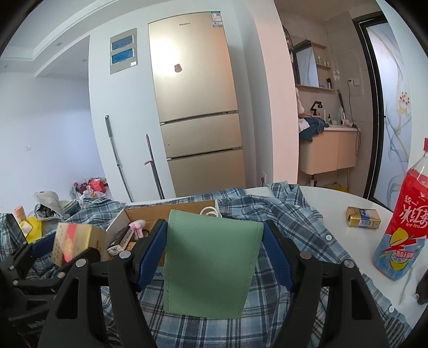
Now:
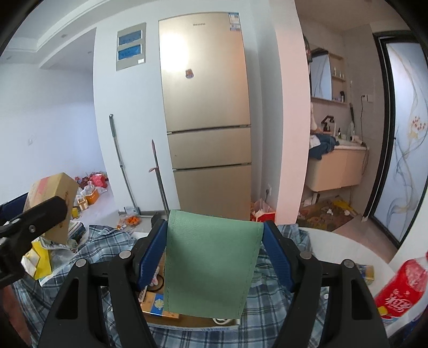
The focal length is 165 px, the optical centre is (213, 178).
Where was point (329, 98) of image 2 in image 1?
[316, 85]
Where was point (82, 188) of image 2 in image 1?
[81, 193]
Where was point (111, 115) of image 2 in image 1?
[107, 116]
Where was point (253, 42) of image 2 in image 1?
[238, 38]
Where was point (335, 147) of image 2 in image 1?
[325, 129]
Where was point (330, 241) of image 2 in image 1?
[324, 194]
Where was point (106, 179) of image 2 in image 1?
[105, 185]
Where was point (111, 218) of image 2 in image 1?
hidden
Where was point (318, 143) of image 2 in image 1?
[307, 126]
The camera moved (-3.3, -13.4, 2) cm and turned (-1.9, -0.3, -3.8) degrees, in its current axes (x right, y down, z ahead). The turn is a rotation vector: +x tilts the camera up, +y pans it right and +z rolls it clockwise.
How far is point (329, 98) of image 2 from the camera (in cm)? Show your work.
In image 1: (316, 85)
Lens distortion: too large to triangulate
Depth by eye ≈ 129.6 cm
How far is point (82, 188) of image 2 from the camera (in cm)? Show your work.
In image 1: (81, 193)
Lens distortion: too large to triangulate
Depth by eye ≈ 214.3 cm
